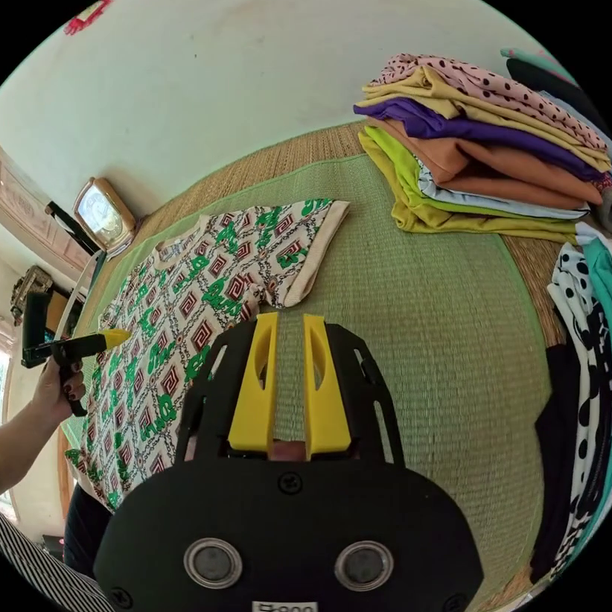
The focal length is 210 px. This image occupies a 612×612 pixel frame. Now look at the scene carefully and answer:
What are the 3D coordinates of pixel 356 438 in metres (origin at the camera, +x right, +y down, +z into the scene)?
(0.017, 0.042, 0.059)

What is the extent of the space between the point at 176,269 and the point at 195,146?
0.537m

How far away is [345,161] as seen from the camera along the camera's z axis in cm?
38.1

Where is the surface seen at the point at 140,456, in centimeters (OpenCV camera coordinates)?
(-25.6, 23.0, 20.5)

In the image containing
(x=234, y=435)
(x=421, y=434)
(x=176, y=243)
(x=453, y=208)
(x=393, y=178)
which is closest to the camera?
(x=234, y=435)

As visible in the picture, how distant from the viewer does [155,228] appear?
2.049 feet

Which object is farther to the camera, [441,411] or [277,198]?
[277,198]

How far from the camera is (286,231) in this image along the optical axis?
0.305 m

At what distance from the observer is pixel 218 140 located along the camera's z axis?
556 millimetres

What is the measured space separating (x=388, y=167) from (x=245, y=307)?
0.329 metres

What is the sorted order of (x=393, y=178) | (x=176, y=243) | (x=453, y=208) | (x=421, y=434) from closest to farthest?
(x=421, y=434) → (x=453, y=208) → (x=393, y=178) → (x=176, y=243)

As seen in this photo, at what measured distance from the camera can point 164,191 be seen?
0.705 meters

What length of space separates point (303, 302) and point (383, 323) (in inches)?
3.61

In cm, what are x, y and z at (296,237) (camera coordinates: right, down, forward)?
(-1.3, -9.8, 29.4)

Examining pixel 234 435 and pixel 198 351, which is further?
pixel 198 351

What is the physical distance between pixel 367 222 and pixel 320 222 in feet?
0.214

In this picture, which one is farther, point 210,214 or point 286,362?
point 210,214

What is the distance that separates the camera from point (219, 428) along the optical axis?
57mm

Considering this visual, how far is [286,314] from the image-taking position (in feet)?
0.799

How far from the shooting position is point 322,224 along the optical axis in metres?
0.280

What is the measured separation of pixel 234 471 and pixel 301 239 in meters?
0.277

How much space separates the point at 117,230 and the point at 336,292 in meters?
1.174

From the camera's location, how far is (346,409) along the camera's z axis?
2.66 inches
